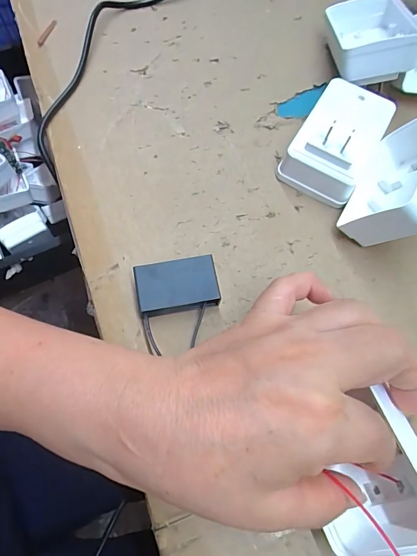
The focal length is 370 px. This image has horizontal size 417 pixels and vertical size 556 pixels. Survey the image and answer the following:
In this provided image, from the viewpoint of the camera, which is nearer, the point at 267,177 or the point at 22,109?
the point at 267,177

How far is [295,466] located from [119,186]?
206mm

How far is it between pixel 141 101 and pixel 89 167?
7.1 centimetres

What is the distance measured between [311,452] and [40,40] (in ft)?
1.16

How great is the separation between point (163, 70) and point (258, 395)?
27.9 centimetres

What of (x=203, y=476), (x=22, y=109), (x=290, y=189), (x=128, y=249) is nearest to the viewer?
(x=203, y=476)

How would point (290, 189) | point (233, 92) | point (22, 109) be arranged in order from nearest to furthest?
point (290, 189) → point (233, 92) → point (22, 109)

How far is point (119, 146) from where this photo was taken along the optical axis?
10.62 inches

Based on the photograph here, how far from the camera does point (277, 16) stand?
339 millimetres

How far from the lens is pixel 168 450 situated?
0.13 metres

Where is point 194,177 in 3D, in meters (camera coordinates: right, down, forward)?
(-0.010, -0.072, 0.265)

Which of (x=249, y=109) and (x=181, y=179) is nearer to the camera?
(x=181, y=179)

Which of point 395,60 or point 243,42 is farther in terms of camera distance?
point 243,42

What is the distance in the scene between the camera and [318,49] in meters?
0.32

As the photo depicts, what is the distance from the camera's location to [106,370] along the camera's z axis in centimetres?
15.7

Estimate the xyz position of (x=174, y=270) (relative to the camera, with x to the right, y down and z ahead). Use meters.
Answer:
(-0.020, -0.005, 0.218)

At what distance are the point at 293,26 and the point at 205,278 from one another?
26.6 centimetres

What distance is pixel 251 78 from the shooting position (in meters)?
0.30

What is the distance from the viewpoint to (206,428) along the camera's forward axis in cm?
13.2

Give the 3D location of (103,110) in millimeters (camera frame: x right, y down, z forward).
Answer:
(-80, -129, 282)

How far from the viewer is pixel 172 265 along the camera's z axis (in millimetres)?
219

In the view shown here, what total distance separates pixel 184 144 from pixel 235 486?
0.747ft

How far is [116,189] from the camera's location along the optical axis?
0.26m
